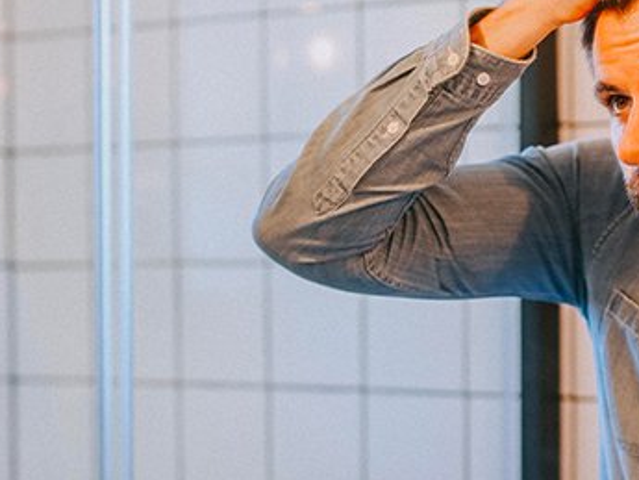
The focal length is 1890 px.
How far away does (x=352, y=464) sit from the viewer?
1577 millimetres

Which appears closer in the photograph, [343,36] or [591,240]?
[591,240]

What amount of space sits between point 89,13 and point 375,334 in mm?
520

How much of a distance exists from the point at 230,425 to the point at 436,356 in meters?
0.21

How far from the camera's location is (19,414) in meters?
1.75

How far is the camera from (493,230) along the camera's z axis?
1.48 metres

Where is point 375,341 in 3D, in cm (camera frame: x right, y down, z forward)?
(5, 9, 159)

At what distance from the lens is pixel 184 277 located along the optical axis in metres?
1.76

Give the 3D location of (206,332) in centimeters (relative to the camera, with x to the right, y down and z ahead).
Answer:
(-10, 9, 174)

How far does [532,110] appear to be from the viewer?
57.2 inches

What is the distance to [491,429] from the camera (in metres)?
1.49

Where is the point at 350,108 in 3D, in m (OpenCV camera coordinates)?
(0.03, -0.11, 1.54)

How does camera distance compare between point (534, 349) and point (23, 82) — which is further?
point (23, 82)

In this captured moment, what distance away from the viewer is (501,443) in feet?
4.82

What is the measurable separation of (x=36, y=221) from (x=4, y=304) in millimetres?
93

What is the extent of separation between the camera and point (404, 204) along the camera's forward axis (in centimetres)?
150

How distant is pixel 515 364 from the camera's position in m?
1.47

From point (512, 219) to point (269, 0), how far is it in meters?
0.42

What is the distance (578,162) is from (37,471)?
578 mm

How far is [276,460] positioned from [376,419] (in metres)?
0.09

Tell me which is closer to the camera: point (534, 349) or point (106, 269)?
point (534, 349)
